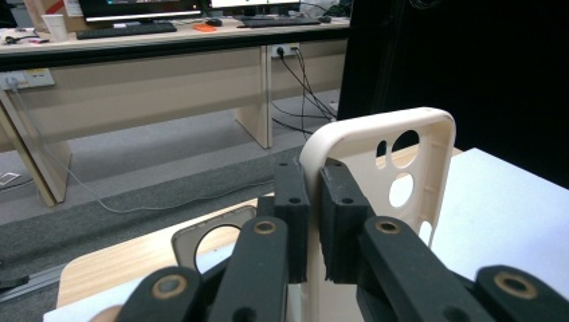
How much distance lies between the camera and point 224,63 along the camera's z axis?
1.553 m

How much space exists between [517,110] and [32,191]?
7.692 feet

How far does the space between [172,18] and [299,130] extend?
3.581 feet

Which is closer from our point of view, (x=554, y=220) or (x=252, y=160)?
(x=554, y=220)

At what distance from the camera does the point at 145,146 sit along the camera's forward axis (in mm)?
2026

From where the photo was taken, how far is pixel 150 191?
1.612 metres

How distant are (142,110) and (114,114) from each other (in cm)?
13.2

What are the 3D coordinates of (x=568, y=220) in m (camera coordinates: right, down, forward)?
(0.449, 0.094, 0.457)

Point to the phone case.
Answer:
(395, 161)

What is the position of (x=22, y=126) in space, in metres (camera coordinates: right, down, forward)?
(-1.166, -0.154, 1.286)

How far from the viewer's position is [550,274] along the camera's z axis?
1.244 feet

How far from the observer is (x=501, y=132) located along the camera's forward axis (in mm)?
1070

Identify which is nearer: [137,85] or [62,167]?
[137,85]

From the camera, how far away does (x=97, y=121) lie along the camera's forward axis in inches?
56.46

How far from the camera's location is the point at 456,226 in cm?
45.1

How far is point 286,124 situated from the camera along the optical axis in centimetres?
225.8

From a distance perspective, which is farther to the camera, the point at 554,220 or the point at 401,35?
the point at 401,35

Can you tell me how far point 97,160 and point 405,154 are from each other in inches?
75.75
